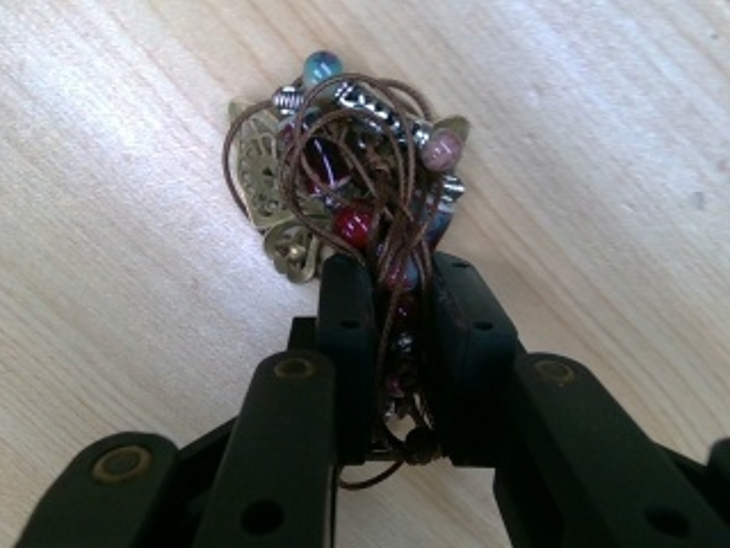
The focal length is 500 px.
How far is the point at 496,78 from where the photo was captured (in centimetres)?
9.9

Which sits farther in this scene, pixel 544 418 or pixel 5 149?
pixel 5 149

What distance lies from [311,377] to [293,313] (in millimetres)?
43

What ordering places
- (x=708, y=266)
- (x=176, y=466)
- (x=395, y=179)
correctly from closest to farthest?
(x=176, y=466), (x=395, y=179), (x=708, y=266)

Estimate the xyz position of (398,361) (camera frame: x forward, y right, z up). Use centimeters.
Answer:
(9.0, 0.6, -1.6)

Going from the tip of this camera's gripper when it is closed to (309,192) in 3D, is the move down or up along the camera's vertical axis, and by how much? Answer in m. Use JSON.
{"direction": "up", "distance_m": 0.020}

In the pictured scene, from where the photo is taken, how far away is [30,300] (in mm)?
109

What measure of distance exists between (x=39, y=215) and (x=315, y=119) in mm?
67

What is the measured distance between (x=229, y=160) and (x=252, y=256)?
2.1cm

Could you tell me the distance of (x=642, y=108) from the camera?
0.101 m

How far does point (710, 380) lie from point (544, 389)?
0.241 ft

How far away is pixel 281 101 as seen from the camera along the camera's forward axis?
0.091 m

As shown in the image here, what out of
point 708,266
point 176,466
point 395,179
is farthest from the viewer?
point 708,266

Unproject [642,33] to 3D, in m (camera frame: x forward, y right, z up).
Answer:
(0.097, 0.054, 0.047)

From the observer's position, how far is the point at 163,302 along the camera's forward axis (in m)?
0.110

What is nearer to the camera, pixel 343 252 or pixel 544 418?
pixel 544 418

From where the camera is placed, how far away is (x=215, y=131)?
0.101 meters

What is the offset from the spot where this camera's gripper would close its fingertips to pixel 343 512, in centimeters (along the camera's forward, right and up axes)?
(1.1, -1.1, -5.3)

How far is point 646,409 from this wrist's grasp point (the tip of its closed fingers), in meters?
0.065

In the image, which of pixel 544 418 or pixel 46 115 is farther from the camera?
pixel 46 115

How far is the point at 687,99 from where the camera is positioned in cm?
10.0

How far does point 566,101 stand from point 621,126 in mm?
13

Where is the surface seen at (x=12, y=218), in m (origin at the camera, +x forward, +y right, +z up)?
(0.105, -0.076, 0.012)

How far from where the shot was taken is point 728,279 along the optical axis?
4.32 inches

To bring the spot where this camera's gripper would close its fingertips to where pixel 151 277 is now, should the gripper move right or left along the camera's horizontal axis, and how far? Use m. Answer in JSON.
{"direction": "left", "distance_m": 0.053}

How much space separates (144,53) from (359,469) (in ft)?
0.339

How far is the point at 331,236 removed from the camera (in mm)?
86
